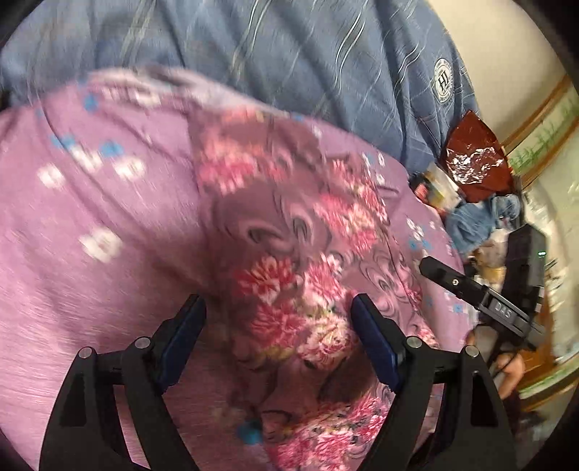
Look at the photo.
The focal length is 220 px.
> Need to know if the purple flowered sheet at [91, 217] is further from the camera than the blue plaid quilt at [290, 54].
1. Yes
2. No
2. No
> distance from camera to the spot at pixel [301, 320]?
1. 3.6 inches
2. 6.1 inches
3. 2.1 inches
1. 3.6 inches
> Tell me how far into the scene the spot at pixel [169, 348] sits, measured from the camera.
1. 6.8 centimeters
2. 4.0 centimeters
1. 6.8 centimeters
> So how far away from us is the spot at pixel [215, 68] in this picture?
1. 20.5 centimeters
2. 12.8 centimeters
1. 20.5 centimeters
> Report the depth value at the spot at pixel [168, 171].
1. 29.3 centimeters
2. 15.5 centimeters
2. 15.5 centimeters
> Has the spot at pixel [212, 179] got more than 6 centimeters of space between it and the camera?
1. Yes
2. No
1. Yes
